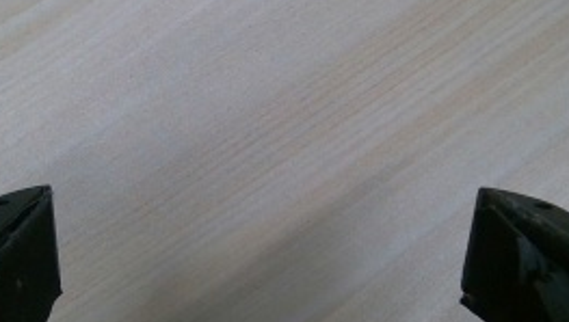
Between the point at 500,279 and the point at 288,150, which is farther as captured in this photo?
the point at 288,150

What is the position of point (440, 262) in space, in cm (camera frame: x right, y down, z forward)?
(4.5, 3.0, 14.4)

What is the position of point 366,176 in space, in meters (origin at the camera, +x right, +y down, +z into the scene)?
(0.024, 0.005, 0.146)

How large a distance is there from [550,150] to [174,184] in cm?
11.6

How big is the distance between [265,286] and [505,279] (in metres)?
0.066

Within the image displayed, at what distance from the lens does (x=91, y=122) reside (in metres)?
0.136

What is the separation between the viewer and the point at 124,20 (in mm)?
145

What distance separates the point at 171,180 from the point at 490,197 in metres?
0.083

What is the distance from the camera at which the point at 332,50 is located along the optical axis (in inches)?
6.03

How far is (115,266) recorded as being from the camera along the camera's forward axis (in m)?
0.128

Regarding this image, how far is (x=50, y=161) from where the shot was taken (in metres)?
0.132

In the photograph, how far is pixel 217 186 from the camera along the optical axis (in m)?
0.138

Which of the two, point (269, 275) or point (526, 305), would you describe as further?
point (269, 275)

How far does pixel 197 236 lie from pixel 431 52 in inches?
3.69

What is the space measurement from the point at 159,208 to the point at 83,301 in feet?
0.111

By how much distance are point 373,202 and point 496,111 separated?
0.163ft

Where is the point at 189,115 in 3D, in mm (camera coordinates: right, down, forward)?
(-29, -14, 141)

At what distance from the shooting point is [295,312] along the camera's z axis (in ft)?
0.439

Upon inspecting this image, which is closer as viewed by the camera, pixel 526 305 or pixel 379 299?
pixel 526 305

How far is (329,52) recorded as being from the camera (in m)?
0.153

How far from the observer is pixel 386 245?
0.142m
